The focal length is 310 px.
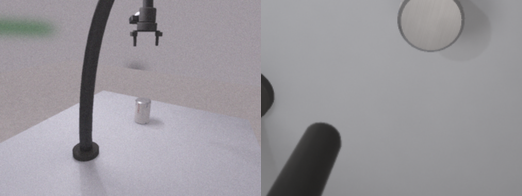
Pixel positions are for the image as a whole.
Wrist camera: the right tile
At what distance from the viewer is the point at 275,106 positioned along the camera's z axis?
21.10 inches

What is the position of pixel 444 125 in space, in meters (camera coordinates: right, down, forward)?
(0.090, 0.045, 0.530)

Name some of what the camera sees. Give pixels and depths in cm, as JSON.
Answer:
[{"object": "can", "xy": [430, 13], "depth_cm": 32.5}]

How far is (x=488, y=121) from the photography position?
0.52 metres

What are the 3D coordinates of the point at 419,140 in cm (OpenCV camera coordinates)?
(4.9, 7.1, 54.9)

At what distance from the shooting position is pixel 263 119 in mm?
552

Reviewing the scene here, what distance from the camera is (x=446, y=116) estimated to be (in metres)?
0.52

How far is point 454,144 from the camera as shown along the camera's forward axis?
1.799 feet

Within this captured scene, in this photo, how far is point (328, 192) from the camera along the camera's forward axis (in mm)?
625

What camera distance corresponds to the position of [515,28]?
43.4cm

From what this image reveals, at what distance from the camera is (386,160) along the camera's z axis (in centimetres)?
57.7
